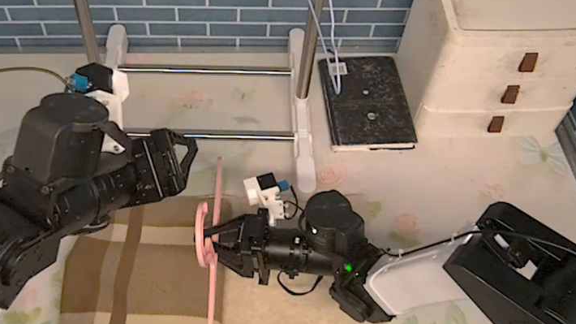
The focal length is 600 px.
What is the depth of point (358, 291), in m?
0.712
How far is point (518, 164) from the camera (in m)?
1.070
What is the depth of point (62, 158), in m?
0.473
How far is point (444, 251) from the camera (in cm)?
58.4
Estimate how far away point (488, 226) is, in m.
0.575
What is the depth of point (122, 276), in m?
0.864
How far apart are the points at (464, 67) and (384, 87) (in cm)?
20.1
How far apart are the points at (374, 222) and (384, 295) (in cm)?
30.9
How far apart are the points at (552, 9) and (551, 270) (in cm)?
59.1
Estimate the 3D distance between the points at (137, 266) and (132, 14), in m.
0.534
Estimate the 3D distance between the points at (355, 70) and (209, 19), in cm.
30.9
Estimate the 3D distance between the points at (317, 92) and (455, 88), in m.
0.268
